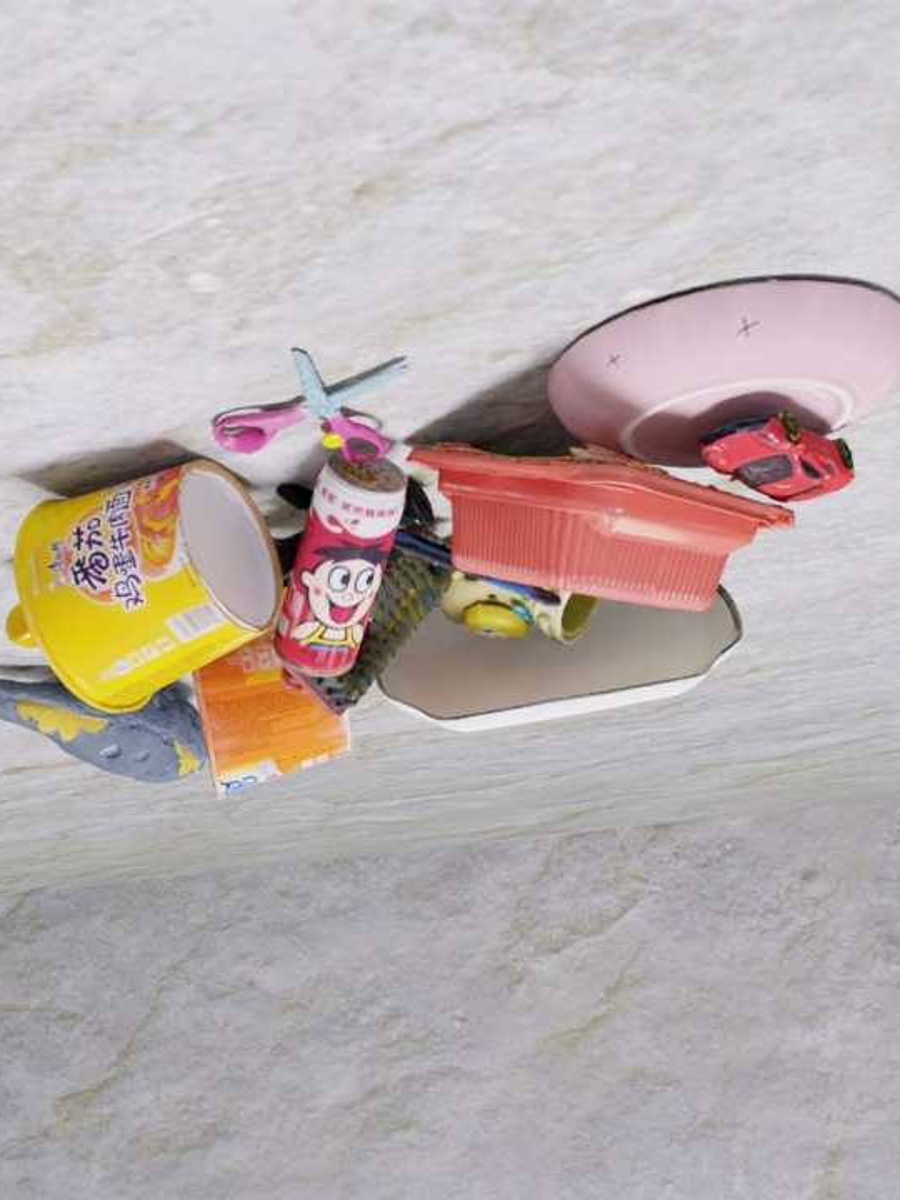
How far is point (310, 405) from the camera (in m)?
0.817
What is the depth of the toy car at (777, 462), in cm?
81.4
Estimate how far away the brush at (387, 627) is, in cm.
103.1
